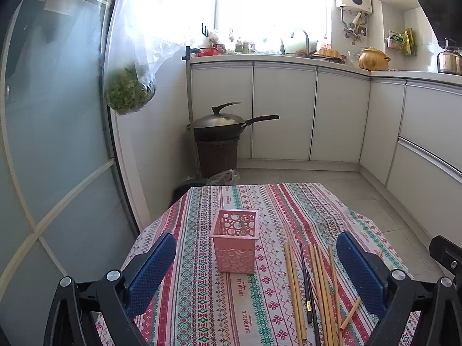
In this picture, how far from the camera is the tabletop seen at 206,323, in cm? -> Maybe 24.3 cm.
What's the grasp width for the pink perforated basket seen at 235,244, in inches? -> The pink perforated basket seen at 235,244: about 2.7 in.
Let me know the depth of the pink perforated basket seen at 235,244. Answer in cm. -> Its depth is about 30.4 cm.
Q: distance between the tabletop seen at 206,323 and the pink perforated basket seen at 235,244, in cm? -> 14.3 cm
